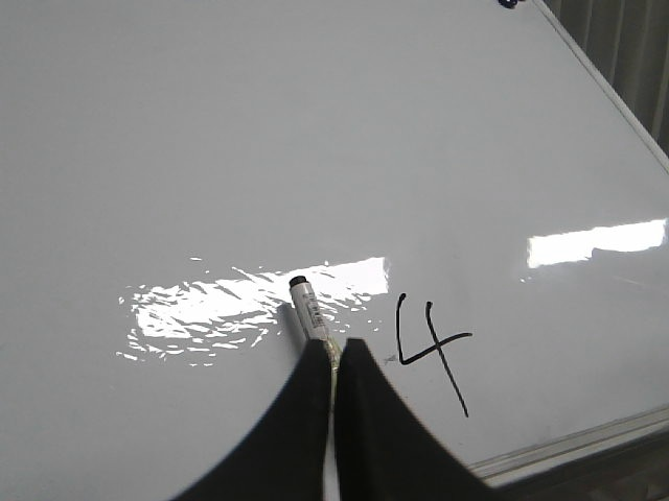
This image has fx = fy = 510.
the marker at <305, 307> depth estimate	13.7 inches.
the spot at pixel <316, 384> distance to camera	3.6 inches.
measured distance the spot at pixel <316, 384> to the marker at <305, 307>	10.2 inches.
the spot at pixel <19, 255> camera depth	13.1 inches.
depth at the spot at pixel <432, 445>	2.9 inches.
